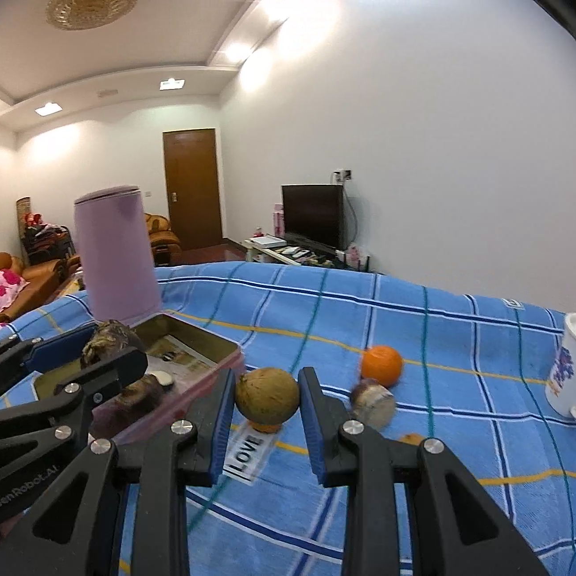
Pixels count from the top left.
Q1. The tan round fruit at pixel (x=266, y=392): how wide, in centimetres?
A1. 2.6 cm

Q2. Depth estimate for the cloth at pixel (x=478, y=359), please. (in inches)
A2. 10.4 in

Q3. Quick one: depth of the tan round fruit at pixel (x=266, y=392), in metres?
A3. 0.105 m

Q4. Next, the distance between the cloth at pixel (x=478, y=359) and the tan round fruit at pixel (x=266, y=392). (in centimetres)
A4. 31.9 cm

